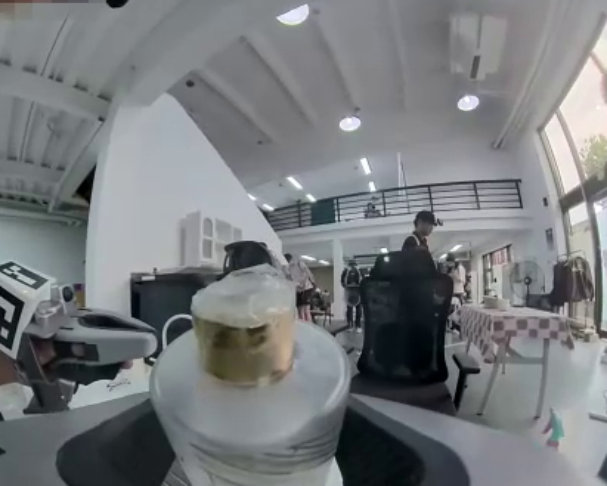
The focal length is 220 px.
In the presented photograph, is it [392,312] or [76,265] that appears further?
[76,265]

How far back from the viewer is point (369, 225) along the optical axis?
6.254m

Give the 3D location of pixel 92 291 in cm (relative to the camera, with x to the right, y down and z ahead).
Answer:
(-124.8, 24.5, 94.0)

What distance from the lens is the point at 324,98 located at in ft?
19.582

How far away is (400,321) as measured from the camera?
1.183m

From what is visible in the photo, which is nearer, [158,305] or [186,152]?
[158,305]

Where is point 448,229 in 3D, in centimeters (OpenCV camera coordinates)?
(363.3, -42.5, 540.4)

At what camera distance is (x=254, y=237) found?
4179 millimetres

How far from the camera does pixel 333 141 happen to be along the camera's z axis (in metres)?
7.026

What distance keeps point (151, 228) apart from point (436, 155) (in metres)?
7.135

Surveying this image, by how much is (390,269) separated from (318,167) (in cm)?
667.8

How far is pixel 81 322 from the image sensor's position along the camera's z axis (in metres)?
0.146

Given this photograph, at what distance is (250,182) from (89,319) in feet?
26.766

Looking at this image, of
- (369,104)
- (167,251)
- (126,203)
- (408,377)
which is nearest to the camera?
(408,377)

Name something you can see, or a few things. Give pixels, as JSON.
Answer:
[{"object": "bottle", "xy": [245, 417]}]

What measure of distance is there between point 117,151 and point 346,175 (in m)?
8.069

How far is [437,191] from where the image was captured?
5.874 meters

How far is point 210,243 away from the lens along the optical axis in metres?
2.727
